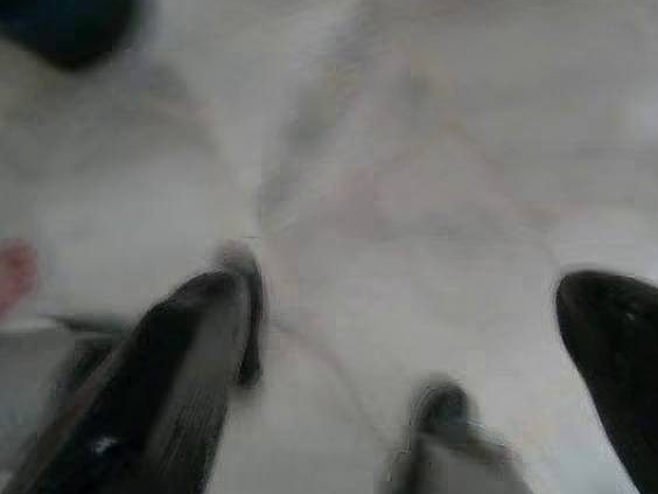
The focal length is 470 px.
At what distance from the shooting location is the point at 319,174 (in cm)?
66.5

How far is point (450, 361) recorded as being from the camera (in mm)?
593

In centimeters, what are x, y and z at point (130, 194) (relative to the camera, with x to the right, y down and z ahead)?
(-33.4, -8.7, 79.0)

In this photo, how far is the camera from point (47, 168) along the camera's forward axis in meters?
0.828

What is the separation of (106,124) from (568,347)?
2.883 ft

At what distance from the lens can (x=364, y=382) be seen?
61.0 centimetres

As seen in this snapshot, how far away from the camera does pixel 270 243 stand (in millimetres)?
663

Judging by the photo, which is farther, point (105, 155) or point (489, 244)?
point (105, 155)

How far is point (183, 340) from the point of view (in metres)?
0.068

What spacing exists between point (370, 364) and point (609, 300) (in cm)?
55.1

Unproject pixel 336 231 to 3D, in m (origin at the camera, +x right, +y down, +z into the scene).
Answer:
(0.009, -0.019, 0.643)

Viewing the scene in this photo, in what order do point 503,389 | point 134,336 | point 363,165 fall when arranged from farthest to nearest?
point 363,165
point 503,389
point 134,336

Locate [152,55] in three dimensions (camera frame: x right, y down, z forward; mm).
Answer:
(-309, -334, 826)

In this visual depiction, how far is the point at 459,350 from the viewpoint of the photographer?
593 mm

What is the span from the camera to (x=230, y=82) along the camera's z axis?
776 mm

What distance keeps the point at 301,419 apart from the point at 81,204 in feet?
1.724

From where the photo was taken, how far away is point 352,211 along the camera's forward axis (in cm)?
64.3

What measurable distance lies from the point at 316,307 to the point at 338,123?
26.5cm

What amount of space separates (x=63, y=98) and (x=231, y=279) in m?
0.915

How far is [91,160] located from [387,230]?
21.24 inches

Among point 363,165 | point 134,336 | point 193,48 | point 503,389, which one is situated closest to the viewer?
point 134,336

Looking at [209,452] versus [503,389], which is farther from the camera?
[503,389]

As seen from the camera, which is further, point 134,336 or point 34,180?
point 34,180
